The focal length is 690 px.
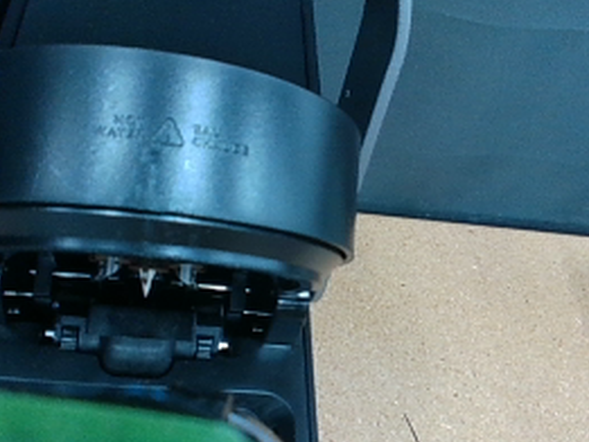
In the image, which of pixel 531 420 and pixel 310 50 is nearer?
pixel 310 50

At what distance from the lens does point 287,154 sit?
0.476 feet

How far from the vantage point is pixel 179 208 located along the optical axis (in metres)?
0.132

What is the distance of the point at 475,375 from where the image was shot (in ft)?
1.872

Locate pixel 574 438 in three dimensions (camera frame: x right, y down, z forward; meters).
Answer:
(0.222, 0.173, 0.559)

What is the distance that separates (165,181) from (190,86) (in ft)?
0.065

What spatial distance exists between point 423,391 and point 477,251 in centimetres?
16.2

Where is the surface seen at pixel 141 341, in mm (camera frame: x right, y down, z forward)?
(-48, 38, 216)

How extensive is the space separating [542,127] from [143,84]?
547 mm

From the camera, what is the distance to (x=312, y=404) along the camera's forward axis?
22.7cm

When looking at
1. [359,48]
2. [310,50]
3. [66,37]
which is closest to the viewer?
[359,48]

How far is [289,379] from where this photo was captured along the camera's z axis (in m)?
0.230

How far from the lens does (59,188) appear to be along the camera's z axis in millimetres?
131

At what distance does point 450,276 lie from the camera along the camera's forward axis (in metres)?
0.626

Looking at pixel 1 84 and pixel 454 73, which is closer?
pixel 1 84

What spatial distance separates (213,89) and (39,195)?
3.9 cm

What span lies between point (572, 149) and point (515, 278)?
0.129 m

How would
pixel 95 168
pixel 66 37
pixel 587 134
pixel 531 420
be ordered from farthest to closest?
pixel 587 134 → pixel 531 420 → pixel 66 37 → pixel 95 168

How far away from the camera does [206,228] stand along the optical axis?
0.136 metres

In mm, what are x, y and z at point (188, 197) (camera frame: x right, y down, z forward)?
(-21, -5, 133)

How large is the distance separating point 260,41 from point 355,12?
0.853 feet

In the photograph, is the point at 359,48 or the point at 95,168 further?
the point at 359,48

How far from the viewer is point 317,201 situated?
15.0 cm
